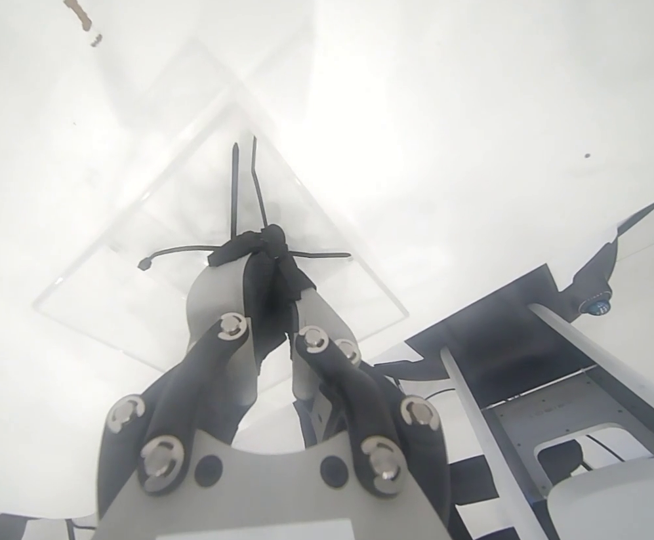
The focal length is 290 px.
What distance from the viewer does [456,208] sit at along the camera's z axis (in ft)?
0.47

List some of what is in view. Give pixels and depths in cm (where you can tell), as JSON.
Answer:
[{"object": "black zip tie", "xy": [179, 250]}, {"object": "white tabletop", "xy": [2, 115], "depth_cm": 7.9}, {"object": "clear plate", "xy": [88, 305]}]

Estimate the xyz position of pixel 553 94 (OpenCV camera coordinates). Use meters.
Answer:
(0.079, -0.063, 0.121)

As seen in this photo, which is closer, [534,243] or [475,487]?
[534,243]

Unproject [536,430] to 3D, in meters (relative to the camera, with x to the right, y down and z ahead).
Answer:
(0.362, 0.287, 0.610)

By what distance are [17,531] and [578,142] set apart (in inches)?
122.90

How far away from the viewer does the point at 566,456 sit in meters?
0.59

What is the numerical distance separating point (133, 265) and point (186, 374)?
0.270 feet

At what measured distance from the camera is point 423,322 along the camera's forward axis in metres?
0.19

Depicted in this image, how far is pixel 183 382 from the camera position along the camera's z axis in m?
0.07

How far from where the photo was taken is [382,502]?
0.192 ft

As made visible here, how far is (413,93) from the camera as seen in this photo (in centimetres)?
10.9

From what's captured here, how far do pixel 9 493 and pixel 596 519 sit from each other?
58.7cm

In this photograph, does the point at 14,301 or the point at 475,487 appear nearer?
the point at 14,301

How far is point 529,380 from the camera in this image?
667mm

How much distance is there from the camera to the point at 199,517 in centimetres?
5.0

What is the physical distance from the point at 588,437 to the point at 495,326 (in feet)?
0.70

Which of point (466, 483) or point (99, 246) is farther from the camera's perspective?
point (466, 483)
